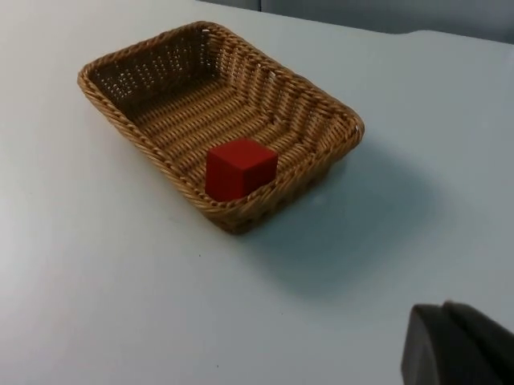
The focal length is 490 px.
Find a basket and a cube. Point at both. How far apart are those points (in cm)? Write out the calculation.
Basket: at (353, 129), depth ≈ 48.9 cm
Cube: at (239, 168), depth ≈ 43.6 cm
Offset across the image ≈ 12.0 cm
Depth offset = 48.9 - 43.6 = 5.3 cm
Total distance = √(offset across the image² + depth offset²) = √(12.0² + 5.3²) = 13.1 cm
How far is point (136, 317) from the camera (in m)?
0.42
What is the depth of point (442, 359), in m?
0.09
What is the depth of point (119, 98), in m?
0.59
